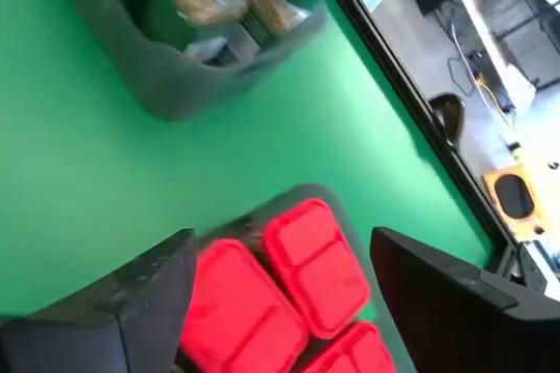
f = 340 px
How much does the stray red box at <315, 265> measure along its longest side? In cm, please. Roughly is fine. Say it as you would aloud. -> seven centimetres
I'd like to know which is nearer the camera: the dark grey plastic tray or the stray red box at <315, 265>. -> the stray red box
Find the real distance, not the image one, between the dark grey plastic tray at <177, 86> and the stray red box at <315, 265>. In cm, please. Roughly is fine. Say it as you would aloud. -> thirteen centimetres
